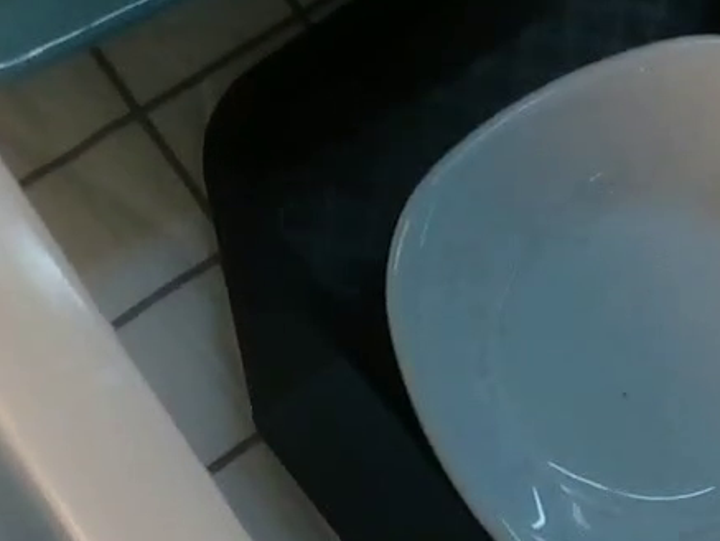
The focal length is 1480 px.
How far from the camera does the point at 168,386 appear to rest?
13.01 inches

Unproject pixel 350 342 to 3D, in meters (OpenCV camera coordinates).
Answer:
(-0.002, 0.016, 0.325)

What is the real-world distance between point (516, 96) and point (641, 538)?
0.108 meters

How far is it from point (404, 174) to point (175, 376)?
72 millimetres

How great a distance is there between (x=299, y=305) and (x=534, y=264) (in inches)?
2.27

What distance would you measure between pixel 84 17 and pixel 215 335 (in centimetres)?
9.7

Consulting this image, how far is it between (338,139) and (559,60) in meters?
0.058

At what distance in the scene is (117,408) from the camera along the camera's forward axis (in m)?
0.189

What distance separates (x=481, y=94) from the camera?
0.357 m

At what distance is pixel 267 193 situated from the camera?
0.343 metres

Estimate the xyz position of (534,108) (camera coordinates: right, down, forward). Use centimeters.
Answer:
(3.8, -3.6, 33.2)

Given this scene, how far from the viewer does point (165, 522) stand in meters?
0.186

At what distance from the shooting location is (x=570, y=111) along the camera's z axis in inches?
13.27

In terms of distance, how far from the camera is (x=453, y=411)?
32.1cm

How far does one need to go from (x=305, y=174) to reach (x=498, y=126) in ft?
0.154

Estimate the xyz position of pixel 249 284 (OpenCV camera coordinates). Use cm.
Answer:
(-2.4, 0.3, 32.5)

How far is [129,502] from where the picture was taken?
0.186 meters

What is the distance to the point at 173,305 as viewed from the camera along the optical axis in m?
0.335
